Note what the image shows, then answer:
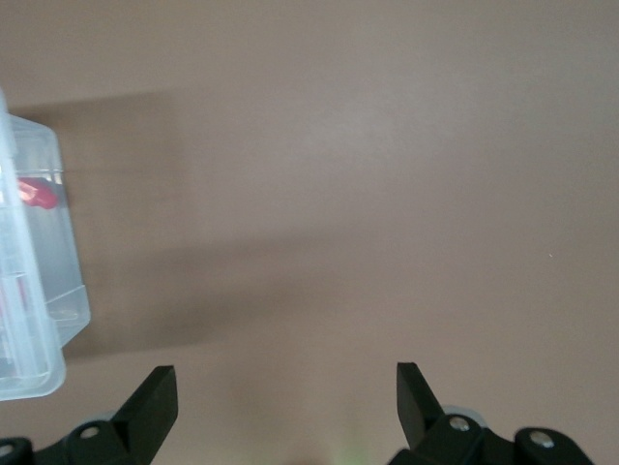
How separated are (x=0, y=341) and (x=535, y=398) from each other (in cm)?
82.7

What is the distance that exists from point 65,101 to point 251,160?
30.6 centimetres

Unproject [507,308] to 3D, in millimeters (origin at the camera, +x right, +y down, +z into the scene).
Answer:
(333, 127, 634)

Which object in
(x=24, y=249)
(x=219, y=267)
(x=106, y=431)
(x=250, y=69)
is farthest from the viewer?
(x=219, y=267)

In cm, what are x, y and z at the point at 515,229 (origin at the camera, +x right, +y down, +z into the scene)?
(33.6, -0.8, 61.3)

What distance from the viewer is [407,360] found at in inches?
25.58

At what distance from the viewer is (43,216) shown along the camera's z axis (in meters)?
0.57

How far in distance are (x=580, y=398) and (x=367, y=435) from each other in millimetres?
385

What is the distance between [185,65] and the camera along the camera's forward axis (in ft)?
1.89

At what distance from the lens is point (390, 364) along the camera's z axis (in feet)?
2.14

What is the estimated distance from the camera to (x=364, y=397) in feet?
2.17

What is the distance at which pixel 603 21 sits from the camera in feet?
1.85

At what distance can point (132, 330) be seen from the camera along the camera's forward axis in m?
0.64

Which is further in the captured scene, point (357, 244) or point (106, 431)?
point (357, 244)

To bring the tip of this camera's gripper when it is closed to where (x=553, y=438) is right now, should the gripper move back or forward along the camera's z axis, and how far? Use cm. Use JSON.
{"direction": "back", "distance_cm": 7.1}

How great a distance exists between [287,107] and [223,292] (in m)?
0.32

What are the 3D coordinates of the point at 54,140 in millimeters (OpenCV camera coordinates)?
(-408, -147, 588)

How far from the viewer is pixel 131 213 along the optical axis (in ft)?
2.00

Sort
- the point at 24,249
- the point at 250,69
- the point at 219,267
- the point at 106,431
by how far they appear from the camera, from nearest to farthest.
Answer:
1. the point at 106,431
2. the point at 24,249
3. the point at 250,69
4. the point at 219,267

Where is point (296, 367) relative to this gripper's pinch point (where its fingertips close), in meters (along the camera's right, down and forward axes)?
(-0.016, 0.173, 0.488)

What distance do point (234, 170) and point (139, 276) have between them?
240 mm

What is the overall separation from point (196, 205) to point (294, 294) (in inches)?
8.57

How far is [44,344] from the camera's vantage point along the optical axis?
45.9 cm

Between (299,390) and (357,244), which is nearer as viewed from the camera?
(357,244)

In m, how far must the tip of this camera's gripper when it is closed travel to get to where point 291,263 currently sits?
0.46

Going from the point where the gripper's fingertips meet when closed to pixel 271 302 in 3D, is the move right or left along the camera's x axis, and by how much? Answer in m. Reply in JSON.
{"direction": "left", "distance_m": 0.058}

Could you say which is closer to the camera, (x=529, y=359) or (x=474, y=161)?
(x=474, y=161)
